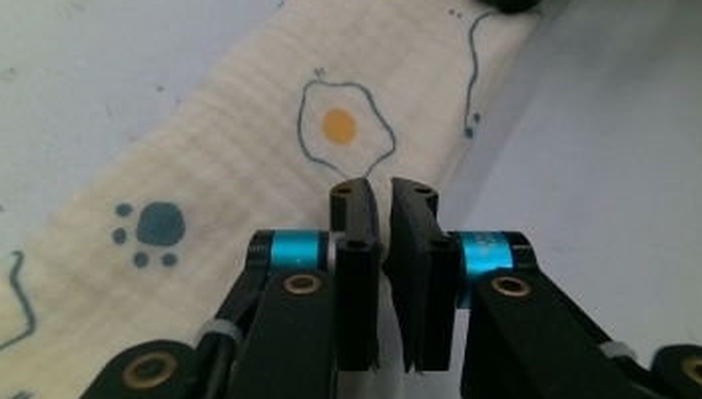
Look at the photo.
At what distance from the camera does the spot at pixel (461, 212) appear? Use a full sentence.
The spot at pixel (461, 212) lies at roughly 0.126 meters from the camera.
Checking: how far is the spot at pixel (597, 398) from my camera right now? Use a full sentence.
Measured from the camera, the spot at pixel (597, 398) is 0.050 meters away.
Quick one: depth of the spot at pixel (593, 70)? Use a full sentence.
As far as I can tell, the spot at pixel (593, 70) is 0.169 meters from the camera.
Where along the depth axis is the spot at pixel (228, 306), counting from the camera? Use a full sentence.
The photo places the spot at pixel (228, 306) at a depth of 0.072 meters.
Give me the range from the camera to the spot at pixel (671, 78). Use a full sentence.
Relative to the camera, the spot at pixel (671, 78) sits at a depth of 0.174 meters.
